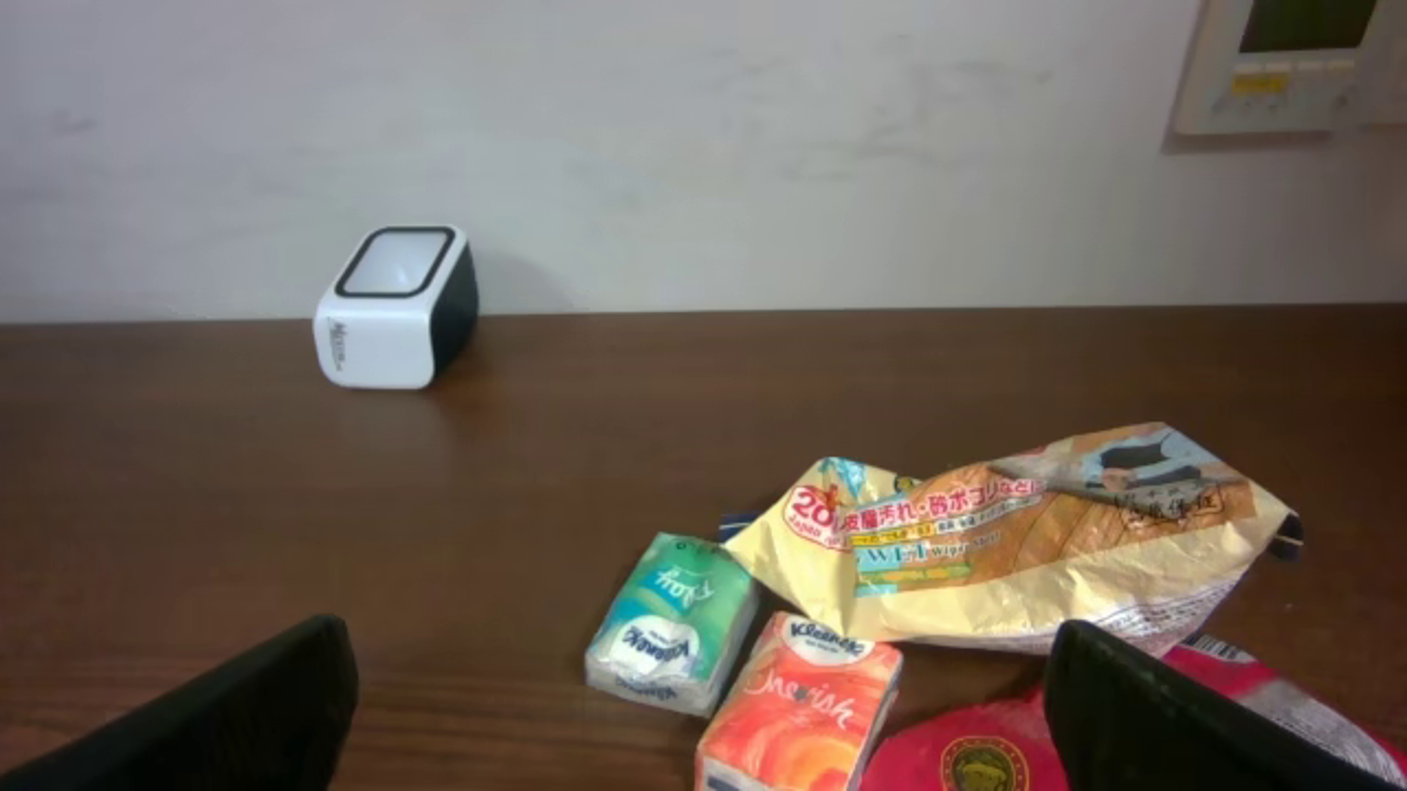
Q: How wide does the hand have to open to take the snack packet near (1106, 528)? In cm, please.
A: ~6.7 centimeters
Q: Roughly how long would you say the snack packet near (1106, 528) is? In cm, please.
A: ~17.2 centimeters
